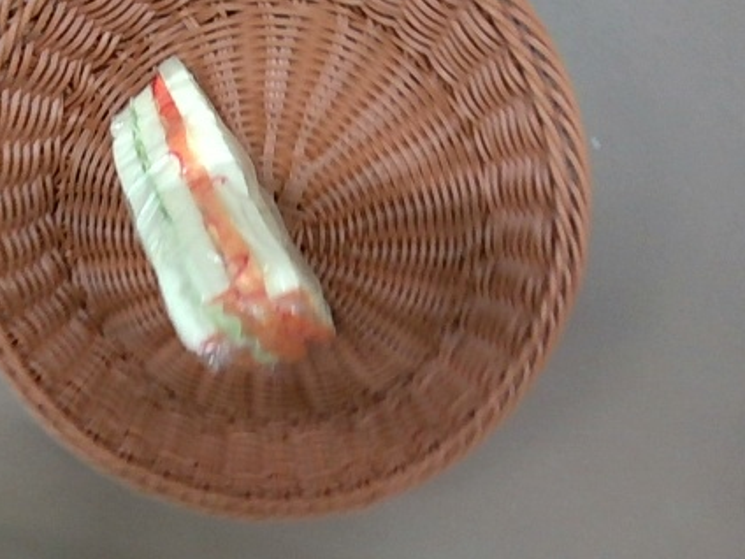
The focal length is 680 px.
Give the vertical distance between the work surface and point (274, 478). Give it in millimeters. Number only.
44
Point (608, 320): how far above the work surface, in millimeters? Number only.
0
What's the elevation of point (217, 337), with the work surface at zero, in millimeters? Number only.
122
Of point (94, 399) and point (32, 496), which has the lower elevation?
point (32, 496)
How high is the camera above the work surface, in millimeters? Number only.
360
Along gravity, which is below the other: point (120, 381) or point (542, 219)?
point (120, 381)
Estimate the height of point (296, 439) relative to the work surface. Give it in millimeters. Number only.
24
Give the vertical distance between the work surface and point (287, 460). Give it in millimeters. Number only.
34
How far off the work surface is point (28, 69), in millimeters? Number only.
43
